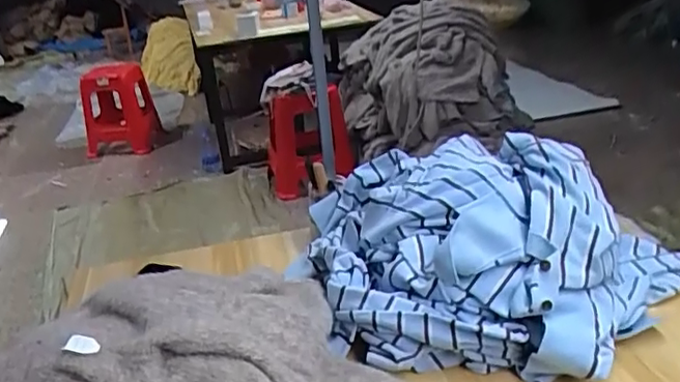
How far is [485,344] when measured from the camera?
791 mm

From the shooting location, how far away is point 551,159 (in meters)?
0.909

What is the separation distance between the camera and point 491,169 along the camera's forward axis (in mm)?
920

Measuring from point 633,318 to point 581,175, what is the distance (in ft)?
0.703

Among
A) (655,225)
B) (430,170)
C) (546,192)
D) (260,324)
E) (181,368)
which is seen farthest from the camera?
(655,225)

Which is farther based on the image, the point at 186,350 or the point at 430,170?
the point at 430,170

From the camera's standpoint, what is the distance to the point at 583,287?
804mm

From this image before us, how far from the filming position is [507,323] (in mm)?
783

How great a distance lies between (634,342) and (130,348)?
2.128ft

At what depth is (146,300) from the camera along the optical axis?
65.3cm

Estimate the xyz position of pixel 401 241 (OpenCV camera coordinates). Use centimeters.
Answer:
(8.6, 7.1, 85.5)

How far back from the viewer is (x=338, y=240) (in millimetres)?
1009

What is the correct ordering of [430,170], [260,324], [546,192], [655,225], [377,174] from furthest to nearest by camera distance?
[655,225]
[377,174]
[430,170]
[546,192]
[260,324]

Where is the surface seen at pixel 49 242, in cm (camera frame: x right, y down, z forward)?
(-128.8, 23.0, 264.3)

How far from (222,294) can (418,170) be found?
0.399m

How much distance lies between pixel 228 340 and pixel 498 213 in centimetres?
43.5

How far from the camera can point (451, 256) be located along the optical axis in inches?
31.39

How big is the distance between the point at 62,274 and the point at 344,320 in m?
1.894

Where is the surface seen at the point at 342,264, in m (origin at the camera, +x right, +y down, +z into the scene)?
(0.004, 0.108, 0.893)

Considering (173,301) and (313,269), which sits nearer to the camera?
(173,301)

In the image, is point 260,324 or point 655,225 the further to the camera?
point 655,225

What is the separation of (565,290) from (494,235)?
0.366 ft

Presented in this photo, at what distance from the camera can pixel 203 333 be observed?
23.31 inches
